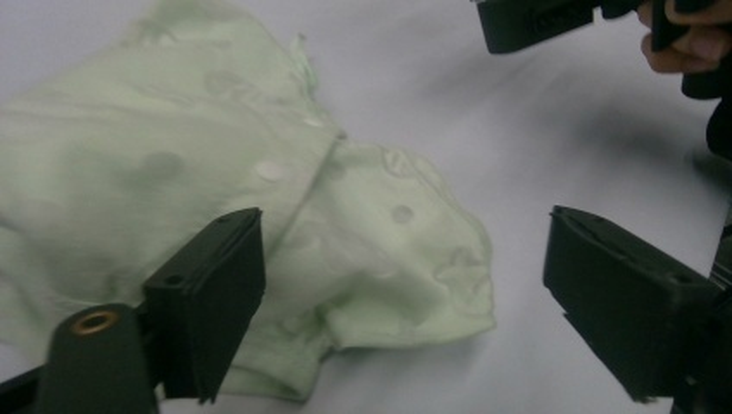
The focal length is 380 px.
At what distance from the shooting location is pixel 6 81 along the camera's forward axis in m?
0.177

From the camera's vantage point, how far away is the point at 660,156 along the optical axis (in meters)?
0.225

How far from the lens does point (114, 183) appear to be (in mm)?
104

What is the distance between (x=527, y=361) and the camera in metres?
0.139

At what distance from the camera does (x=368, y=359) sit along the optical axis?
0.130 meters

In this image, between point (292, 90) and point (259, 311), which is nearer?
point (259, 311)

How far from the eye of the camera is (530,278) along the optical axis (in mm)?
159

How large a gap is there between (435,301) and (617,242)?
0.207ft

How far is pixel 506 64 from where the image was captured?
258 mm

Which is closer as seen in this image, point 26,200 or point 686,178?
point 26,200

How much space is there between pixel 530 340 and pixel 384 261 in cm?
7.0

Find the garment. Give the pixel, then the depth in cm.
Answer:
(261, 197), 9.6 cm

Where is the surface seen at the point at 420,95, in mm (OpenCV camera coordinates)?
(32, -66, 222)

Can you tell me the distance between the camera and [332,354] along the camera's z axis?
12.9cm

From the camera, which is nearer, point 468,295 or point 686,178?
point 468,295

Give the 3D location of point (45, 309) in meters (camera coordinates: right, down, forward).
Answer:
(-0.079, 0.025, 0.092)

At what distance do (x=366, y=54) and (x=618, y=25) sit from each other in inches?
9.66

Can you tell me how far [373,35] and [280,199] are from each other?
7.61 inches
